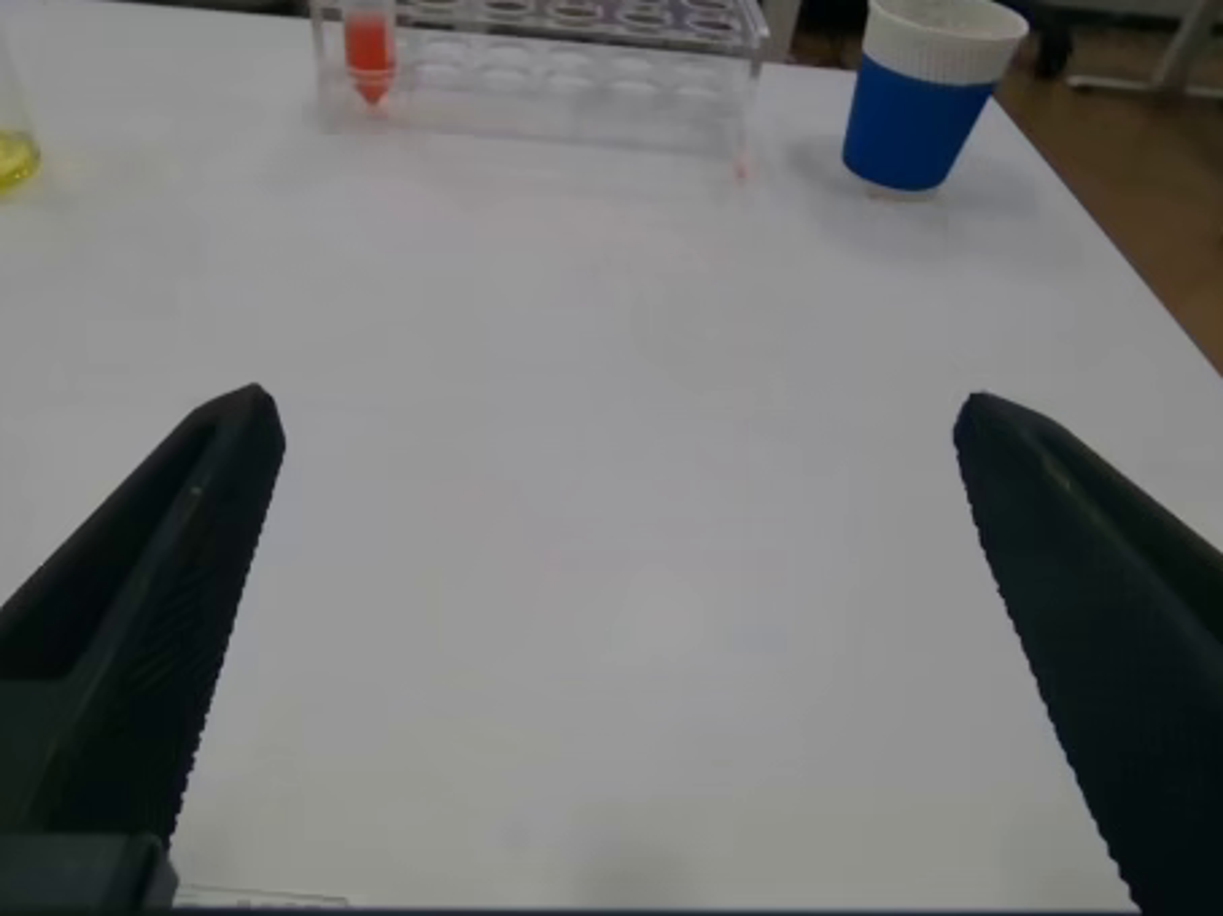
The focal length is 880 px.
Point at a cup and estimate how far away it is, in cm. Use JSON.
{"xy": [941, 33], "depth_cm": 41.8}
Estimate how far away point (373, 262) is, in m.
0.401
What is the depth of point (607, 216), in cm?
44.6
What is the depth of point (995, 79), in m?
0.440
